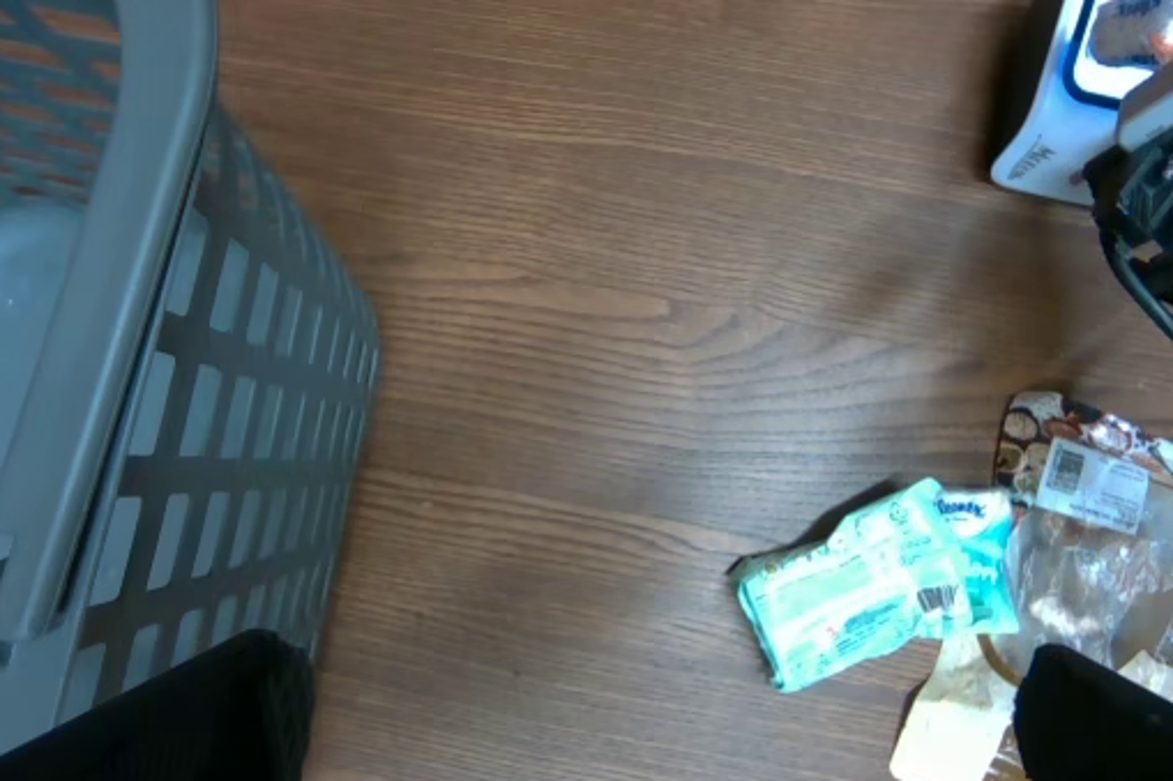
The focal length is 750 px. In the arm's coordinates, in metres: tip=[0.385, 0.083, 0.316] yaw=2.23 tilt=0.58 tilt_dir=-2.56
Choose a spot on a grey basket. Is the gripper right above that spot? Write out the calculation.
Grey basket: at (150, 328)
Going straight down, the gripper lands at: (627, 541)
Offset right in the picture ≈ -0.104 m
Offset up in the picture ≈ 0.057 m
Picture right, in the arm's axes = (cos(yaw), sin(yaw)) = (cos(2.23), sin(2.23)) = (-0.612, 0.790)
Picture up, in the arm's axes = (-sin(yaw), cos(yaw)) = (-0.790, -0.612)
Move = offset right × picture right + offset up × picture up = -0.104 × (-0.612, 0.790) + 0.057 × (-0.790, -0.612) = (0.019, -0.117) m
Goal = tip + move = (0.385, 0.083) + (0.019, -0.117) = (0.404, -0.034) m
Length of the move = √(0.019² + (-0.117)²) = 0.119 m
Lined up (within 0.02 m)? 0.119 ≥ 0.02, so no
